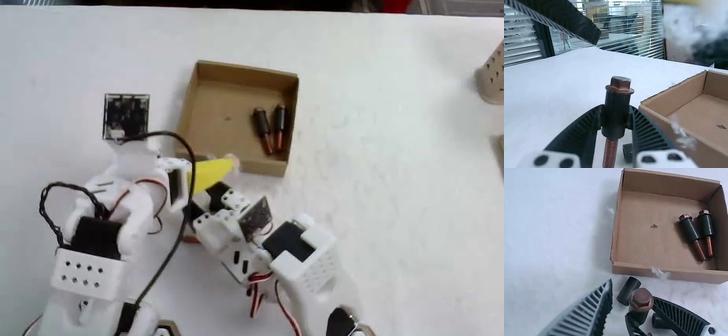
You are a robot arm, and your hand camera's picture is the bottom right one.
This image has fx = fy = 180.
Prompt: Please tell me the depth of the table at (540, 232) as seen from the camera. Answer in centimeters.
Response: 28.3 cm

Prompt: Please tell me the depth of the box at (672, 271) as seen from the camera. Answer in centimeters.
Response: 22.6 cm

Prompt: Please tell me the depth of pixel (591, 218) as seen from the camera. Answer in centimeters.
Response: 29.9 cm

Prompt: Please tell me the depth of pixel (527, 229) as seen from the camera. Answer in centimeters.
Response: 28.4 cm

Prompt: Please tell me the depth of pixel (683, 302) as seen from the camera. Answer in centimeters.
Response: 25.1 cm

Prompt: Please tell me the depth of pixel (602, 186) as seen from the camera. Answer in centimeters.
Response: 32.8 cm

